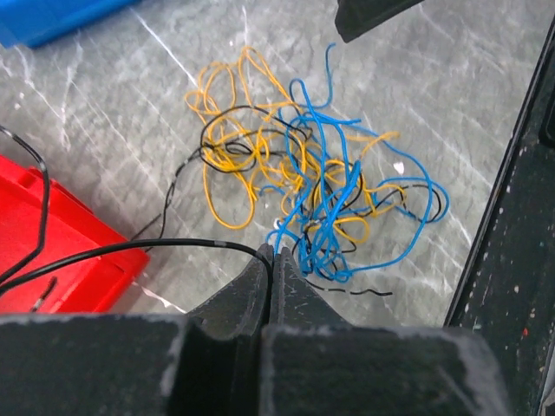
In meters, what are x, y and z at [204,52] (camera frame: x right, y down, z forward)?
(-0.063, -0.135, 0.327)

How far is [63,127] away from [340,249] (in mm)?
232

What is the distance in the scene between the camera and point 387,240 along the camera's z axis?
269 mm

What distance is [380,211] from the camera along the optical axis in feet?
0.910

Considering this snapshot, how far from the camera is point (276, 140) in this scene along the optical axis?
297 millimetres

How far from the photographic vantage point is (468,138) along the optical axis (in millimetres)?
303

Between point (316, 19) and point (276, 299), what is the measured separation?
324 millimetres

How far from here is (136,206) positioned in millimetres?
274

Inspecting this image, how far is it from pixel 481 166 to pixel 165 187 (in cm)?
24.8

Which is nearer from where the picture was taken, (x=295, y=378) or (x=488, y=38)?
(x=295, y=378)

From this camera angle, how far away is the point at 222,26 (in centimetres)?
33.9

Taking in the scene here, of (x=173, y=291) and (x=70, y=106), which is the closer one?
(x=173, y=291)

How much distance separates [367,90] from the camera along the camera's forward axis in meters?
0.317

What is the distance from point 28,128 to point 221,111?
149mm

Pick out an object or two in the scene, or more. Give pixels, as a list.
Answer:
- black cable [99, 253]

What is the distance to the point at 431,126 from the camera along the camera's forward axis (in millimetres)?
306

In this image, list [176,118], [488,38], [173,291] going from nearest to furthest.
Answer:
[173,291] → [176,118] → [488,38]

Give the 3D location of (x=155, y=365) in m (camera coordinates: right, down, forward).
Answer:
(-0.010, 0.013, 0.032)
